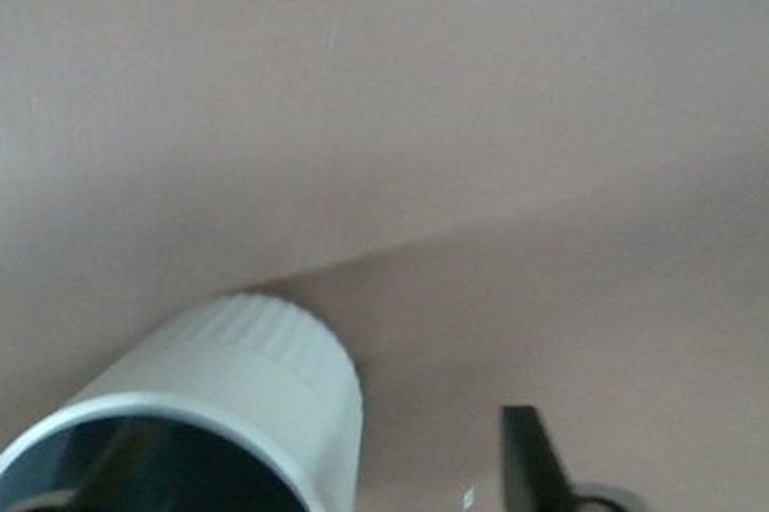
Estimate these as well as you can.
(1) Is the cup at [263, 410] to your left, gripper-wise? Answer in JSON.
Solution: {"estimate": true}
